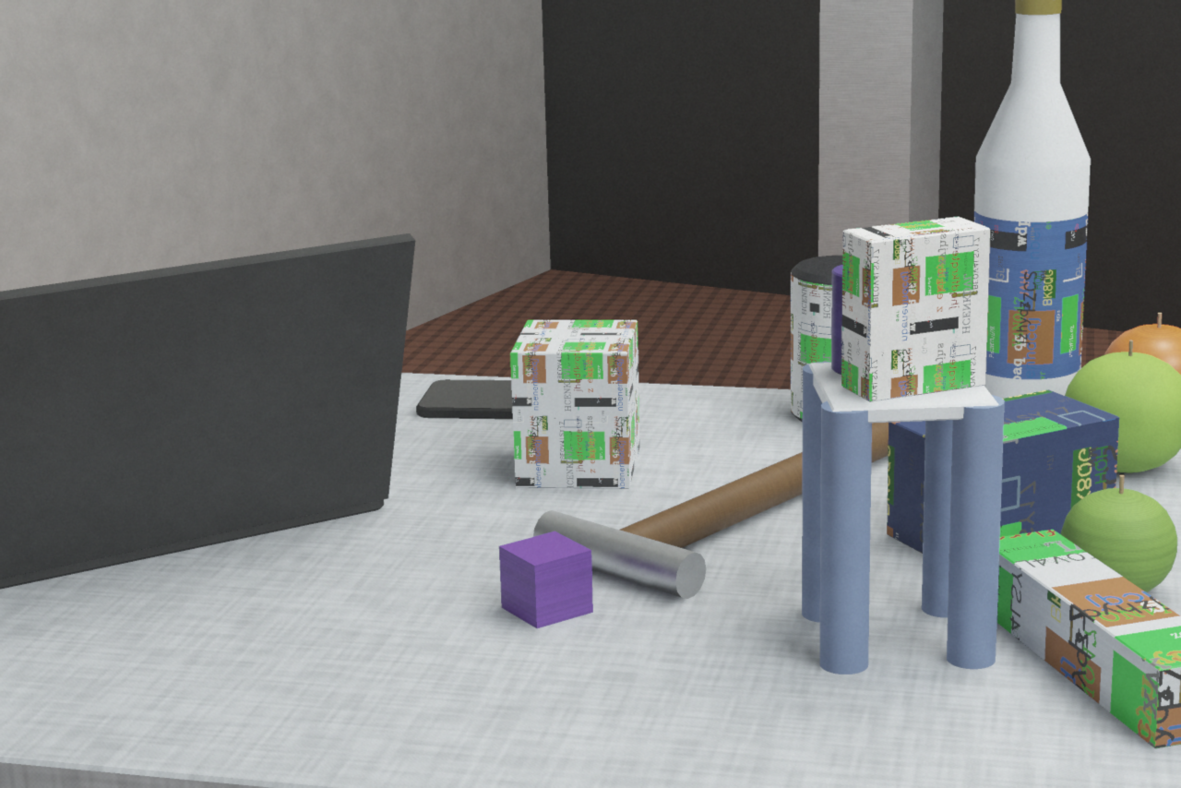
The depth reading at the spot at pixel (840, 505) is 1.02 m.
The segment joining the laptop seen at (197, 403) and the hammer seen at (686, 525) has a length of 0.29 m.
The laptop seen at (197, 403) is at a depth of 1.19 m.
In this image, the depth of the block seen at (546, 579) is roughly 1.11 m.
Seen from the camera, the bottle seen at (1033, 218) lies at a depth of 1.37 m.
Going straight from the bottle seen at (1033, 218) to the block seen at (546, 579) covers 0.46 m.
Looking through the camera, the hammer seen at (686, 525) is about 1.21 m away.
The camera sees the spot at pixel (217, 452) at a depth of 1.21 m.
